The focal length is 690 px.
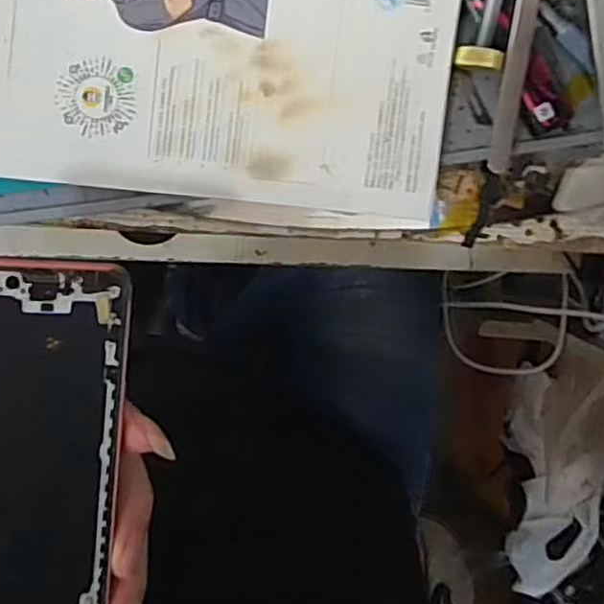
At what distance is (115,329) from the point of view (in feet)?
0.748

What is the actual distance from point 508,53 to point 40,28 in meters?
0.190

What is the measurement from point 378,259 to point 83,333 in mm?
336

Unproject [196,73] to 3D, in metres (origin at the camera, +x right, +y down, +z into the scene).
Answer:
(-0.042, -0.091, 0.264)

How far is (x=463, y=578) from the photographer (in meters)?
0.914

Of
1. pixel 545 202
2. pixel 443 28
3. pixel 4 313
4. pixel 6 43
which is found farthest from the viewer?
pixel 545 202

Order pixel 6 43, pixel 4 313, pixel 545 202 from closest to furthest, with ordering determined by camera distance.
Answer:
pixel 4 313, pixel 6 43, pixel 545 202

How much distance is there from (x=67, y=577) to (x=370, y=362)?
0.394 metres

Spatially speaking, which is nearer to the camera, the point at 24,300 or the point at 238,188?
the point at 24,300

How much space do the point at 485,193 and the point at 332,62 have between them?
94 mm

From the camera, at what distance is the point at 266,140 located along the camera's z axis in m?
0.276

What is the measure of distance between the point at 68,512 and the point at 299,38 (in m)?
0.196

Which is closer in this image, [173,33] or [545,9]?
[173,33]

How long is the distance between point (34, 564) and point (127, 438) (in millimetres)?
52

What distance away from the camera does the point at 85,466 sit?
235mm

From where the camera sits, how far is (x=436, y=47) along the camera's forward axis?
11.17 inches

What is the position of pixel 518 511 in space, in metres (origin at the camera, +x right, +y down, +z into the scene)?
(0.237, 0.228, 0.843)

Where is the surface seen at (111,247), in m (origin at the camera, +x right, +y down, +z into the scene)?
(-0.136, -0.039, 0.479)

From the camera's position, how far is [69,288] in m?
0.219

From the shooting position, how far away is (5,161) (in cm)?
25.3

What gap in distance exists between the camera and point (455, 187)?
0.314 m

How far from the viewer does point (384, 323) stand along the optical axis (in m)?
0.606

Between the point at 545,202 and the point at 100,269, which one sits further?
the point at 545,202
